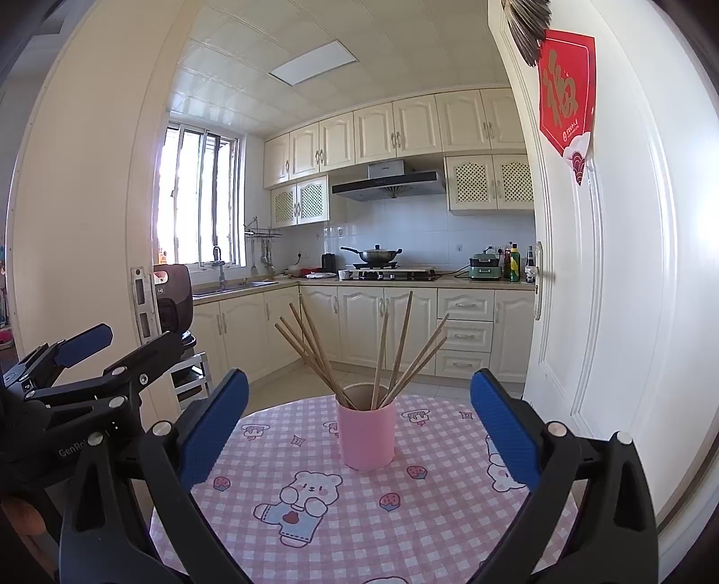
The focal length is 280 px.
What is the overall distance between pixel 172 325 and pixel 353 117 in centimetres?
216.4

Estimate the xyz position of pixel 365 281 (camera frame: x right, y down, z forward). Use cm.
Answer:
(4.8, -8.3, 211.1)

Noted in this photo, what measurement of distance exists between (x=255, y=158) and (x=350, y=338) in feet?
6.731

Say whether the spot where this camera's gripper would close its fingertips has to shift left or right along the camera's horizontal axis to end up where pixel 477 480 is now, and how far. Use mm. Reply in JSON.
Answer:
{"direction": "right", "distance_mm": 156}

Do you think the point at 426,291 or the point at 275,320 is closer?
the point at 426,291

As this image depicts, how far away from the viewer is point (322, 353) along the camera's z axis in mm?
321

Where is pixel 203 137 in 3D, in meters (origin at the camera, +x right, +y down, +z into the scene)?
(-1.442, -1.442, 1.988)

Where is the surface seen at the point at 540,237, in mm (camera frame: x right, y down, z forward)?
(570, -172, 725)

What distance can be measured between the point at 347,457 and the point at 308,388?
5.731ft

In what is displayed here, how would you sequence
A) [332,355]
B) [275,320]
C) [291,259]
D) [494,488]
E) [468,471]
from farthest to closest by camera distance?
[291,259] → [332,355] → [275,320] → [468,471] → [494,488]

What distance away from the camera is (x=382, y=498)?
27.3 cm

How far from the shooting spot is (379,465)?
1.090 ft

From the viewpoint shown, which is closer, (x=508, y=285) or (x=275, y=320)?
(x=508, y=285)

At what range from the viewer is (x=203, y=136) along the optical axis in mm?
1988

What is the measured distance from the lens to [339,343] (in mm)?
2294

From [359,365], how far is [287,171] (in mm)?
1929

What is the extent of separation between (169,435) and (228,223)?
2.739 meters

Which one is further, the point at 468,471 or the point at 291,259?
the point at 291,259

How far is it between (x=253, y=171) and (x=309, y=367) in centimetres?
201.2

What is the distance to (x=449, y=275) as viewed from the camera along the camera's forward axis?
2.153 metres

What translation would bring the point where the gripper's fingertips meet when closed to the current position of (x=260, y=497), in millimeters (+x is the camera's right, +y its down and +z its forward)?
(-127, 227, 137)

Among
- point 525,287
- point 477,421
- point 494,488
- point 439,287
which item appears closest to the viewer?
point 494,488

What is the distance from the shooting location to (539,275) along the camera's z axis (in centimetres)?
72.1

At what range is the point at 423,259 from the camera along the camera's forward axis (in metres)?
2.380

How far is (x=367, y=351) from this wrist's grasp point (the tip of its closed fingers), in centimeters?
210.1

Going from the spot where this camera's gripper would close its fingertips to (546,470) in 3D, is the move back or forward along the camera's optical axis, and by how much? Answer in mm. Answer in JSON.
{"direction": "back", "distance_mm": 79}

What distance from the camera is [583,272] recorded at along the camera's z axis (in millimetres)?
441
